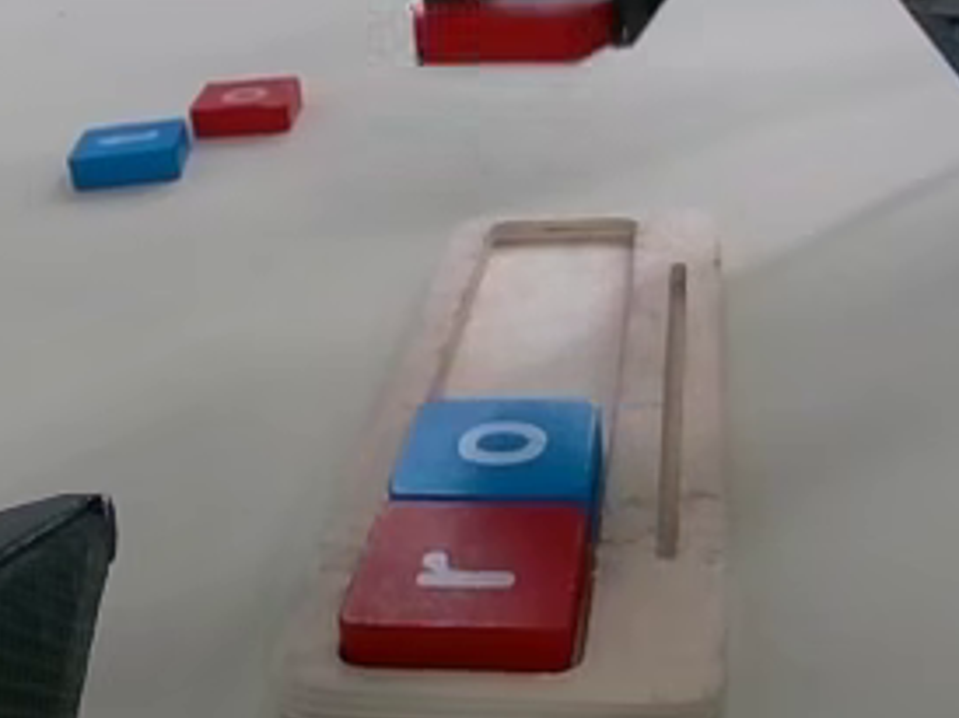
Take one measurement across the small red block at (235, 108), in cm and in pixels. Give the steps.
Physical size ≈ 3.2 cm
Edge pixels: (189, 112), (297, 103)
Apparent size = √((297 − 189)² + (112 − 103)²) = 108 px
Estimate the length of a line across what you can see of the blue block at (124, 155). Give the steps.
Physical size ≈ 3.4 cm
Edge pixels: (66, 163), (188, 147)
Apparent size = √((188 − 66)² + (163 − 147)²) = 123 px
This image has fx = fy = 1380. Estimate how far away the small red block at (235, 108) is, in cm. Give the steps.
Depth = focal length × physical size ÷ apparent size = 1380 × 3.2 ÷ 108 = 40.9 cm
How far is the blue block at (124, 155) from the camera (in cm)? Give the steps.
Depth = focal length × physical size ÷ apparent size = 1380 × 3.4 ÷ 123 = 38.1 cm
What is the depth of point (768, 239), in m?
0.308
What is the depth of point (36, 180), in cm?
39.4
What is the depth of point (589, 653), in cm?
17.9
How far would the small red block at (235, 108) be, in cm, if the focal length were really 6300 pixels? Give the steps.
Depth = focal length × physical size ÷ apparent size = 6300 × 3.2 ÷ 108 = 186.7 cm
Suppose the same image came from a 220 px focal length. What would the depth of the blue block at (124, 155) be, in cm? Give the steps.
Depth = focal length × physical size ÷ apparent size = 220 × 3.4 ÷ 123 = 6.1 cm
